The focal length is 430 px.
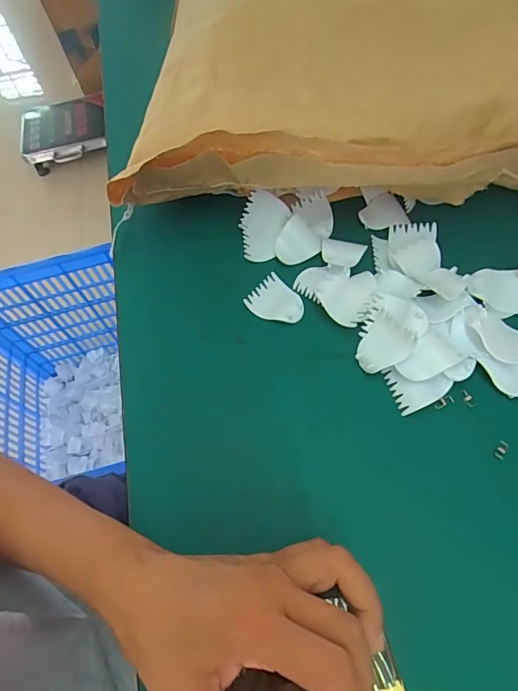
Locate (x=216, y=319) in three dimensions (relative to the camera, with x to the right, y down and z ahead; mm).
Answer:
(-36, -22, 369)

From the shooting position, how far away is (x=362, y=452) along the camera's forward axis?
318 mm

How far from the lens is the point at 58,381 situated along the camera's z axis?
1098mm

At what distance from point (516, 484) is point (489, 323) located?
0.116 metres

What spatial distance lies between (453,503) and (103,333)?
0.952 metres

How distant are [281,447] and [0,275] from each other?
29.52 inches

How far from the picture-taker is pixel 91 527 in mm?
262

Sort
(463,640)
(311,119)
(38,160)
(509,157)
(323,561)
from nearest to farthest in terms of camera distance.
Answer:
(323,561) < (463,640) < (509,157) < (311,119) < (38,160)

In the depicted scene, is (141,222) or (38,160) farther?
(38,160)

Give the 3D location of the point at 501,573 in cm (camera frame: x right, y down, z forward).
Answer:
(15.2, 14.3, 27.0)

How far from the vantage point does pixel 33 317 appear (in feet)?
3.147

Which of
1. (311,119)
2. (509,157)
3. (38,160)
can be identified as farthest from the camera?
(38,160)

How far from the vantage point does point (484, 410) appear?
31.3 centimetres

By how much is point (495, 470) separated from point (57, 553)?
0.283 metres

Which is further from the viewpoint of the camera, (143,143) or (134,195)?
(143,143)

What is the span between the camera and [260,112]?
1.221 ft

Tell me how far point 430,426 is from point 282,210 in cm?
23.0

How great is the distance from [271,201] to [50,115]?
5.669ft

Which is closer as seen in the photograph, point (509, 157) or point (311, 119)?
point (509, 157)

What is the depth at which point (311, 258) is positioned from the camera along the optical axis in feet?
1.270

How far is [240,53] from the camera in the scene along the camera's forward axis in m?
0.400

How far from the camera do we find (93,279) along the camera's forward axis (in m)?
0.904

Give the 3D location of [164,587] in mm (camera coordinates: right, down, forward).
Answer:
(-51, 130, 232)
